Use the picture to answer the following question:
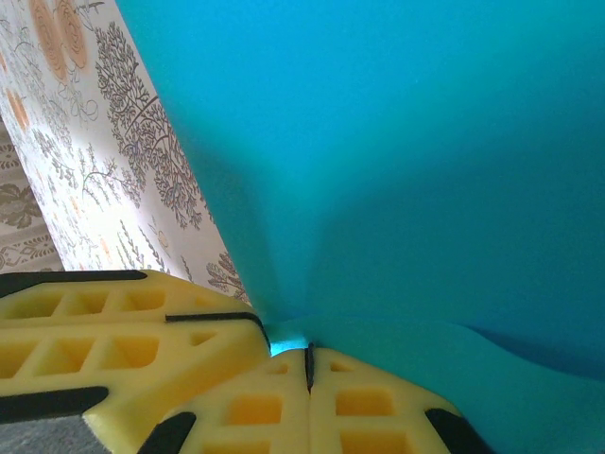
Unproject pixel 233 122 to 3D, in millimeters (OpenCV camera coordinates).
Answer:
(-16, -23, 81)

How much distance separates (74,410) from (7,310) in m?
0.039

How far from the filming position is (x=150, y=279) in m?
0.100

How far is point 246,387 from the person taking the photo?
0.233 ft

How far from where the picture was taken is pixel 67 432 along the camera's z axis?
0.061m

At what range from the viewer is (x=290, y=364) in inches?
3.17

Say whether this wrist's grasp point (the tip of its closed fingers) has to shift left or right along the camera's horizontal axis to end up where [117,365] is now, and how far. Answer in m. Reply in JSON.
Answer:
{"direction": "left", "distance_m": 0.040}

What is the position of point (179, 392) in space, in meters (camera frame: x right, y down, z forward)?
(-0.024, 0.032, 0.071)

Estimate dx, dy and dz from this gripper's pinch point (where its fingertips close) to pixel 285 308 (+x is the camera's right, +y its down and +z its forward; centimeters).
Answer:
(-0.6, -1.5, 0.1)

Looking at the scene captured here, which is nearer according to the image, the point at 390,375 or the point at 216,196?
the point at 390,375

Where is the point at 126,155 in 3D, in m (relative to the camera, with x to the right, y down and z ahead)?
(-0.073, -0.029, 0.150)

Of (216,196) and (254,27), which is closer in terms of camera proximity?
(254,27)

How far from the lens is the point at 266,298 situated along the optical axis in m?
0.100

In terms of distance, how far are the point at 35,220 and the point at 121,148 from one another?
0.513m

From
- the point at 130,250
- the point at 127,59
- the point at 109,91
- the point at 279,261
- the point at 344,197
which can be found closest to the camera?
the point at 344,197

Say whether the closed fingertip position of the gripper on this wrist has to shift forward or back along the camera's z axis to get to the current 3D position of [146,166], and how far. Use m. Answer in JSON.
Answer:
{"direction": "forward", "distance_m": 0.045}

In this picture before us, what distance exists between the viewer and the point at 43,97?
22.8cm

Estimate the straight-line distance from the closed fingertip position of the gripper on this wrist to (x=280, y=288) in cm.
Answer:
2.1

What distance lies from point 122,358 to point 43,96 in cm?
22.3

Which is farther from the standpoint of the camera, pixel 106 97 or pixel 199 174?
pixel 106 97

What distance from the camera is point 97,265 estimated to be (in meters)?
0.301

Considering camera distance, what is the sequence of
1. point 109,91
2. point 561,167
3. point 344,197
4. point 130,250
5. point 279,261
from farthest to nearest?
point 130,250 → point 109,91 → point 279,261 → point 344,197 → point 561,167

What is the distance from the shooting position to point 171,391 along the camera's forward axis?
6.9cm

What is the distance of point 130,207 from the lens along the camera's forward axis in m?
0.170

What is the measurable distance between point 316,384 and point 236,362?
20 mm

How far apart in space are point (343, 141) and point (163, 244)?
0.117 metres

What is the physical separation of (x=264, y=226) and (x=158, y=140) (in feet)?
0.188
